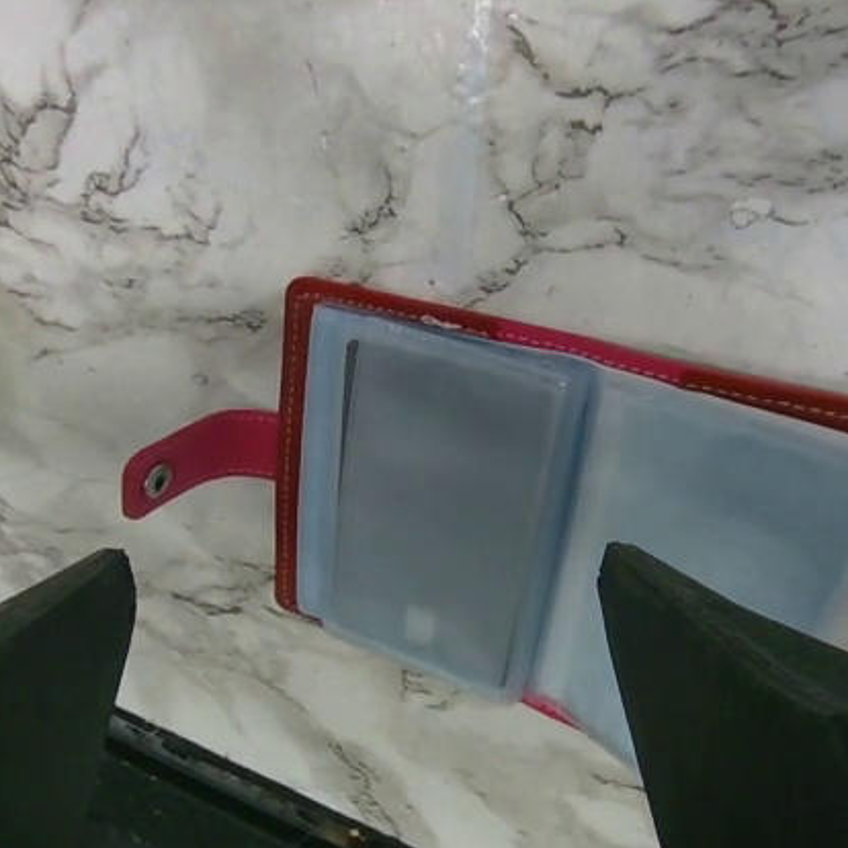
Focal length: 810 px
how far from the grey card are the gripper tips right now
(A) 0.10 metres
(B) 0.06 metres
(B) 0.06 metres
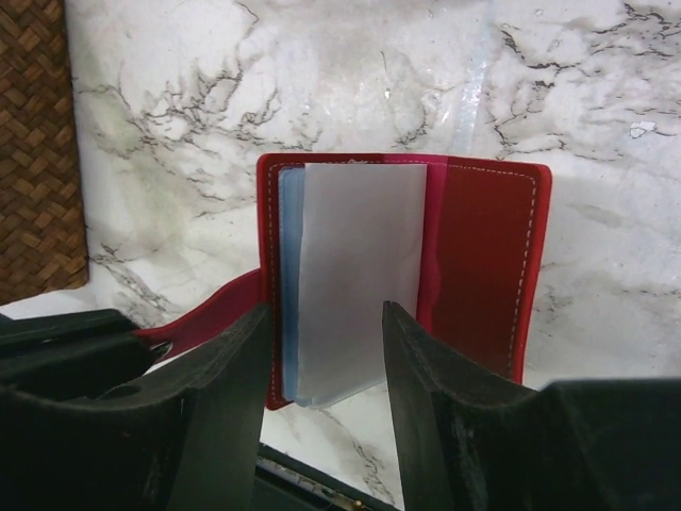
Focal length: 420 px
how far from the small red folding card holder at (483,256) are the gripper tips right now
(A) 0.02 metres
(B) 0.04 metres
(C) 0.01 metres
(D) 0.06 metres
(D) 0.06 metres
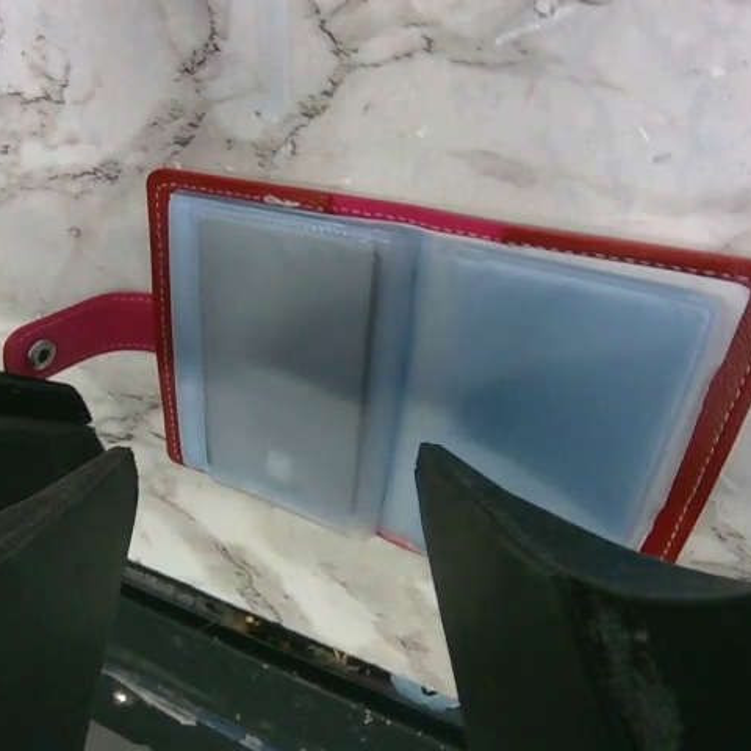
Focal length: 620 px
how far from the greyish card at (280,352) are the gripper tips right now
(A) 0.08 metres
(B) 0.06 metres
(C) 0.04 metres
(C) 0.04 metres
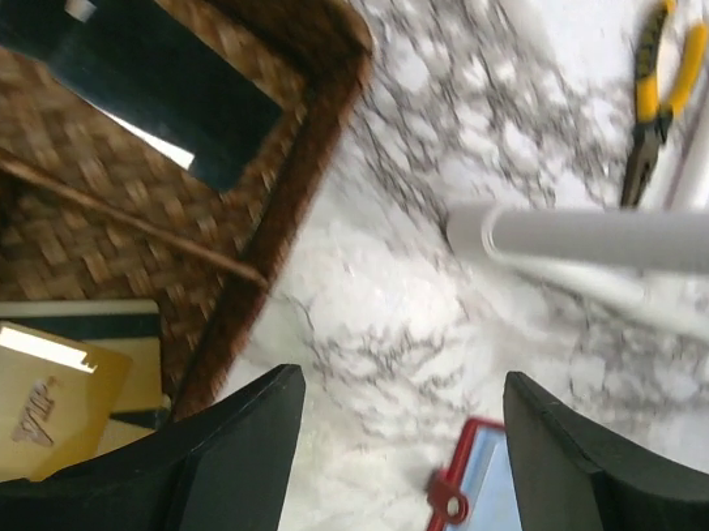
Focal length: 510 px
how far from the gold card at (51,398) are the gripper tips right now
(A) 0.18 metres
(B) 0.37 metres
(C) 0.09 metres
(A) 0.18 metres
